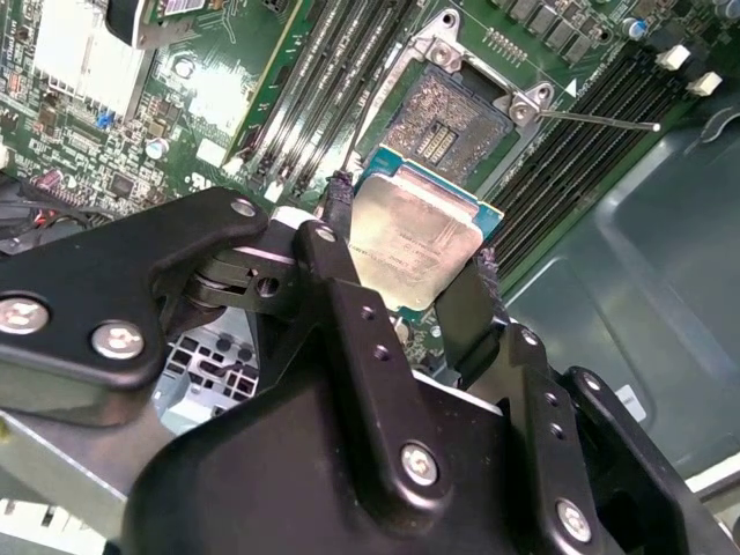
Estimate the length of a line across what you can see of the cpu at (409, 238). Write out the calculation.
Actual size: about 4.2 cm
Edge pixels: (353, 204), (462, 270)
Apparent size = sqrt((462 - 353)^2 + (270 - 204)^2) = 127 px
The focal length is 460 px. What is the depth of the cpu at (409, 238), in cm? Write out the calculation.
Depth = focal length * actual size / apparent size = 460 * 4.2 / 127 = 15.2 cm
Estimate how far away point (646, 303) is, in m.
0.187
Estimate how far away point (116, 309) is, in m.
0.065
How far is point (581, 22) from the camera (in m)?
0.196
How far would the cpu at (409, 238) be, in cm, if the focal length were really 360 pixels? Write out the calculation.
Depth = focal length * actual size / apparent size = 360 * 4.2 / 127 = 11.9 cm
